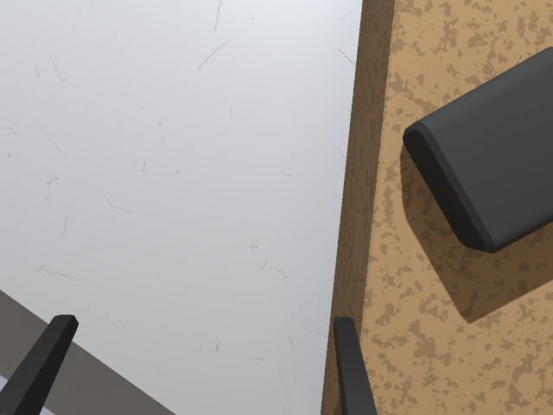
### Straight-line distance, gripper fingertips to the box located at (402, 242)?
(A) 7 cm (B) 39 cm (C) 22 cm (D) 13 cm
(A) 7 cm

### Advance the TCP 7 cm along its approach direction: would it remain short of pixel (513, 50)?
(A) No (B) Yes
(A) No

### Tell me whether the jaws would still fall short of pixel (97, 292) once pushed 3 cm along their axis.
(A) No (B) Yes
(B) Yes

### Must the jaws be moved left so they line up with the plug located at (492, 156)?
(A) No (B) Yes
(A) No

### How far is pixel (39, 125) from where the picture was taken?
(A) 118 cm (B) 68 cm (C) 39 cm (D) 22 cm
(D) 22 cm

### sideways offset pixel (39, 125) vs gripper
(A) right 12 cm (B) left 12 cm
(B) left 12 cm

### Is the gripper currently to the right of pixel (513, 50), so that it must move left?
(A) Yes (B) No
(B) No

